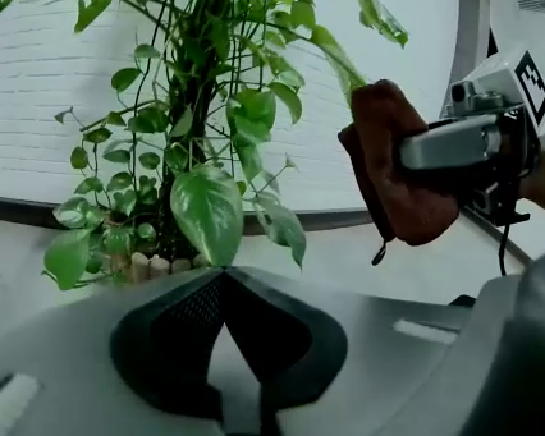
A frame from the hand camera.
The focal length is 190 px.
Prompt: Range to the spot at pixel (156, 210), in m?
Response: The spot at pixel (156, 210) sits about 0.463 metres away.

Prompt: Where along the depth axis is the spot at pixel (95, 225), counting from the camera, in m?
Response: Roughly 0.331 metres from the viewpoint.

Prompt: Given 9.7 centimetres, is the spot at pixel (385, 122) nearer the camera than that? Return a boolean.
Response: false

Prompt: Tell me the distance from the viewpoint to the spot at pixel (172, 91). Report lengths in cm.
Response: 32.7 centimetres or so.

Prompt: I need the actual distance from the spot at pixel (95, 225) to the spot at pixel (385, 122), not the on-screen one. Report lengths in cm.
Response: My estimate is 53.4 centimetres.

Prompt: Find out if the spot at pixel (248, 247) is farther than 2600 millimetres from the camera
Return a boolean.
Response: false

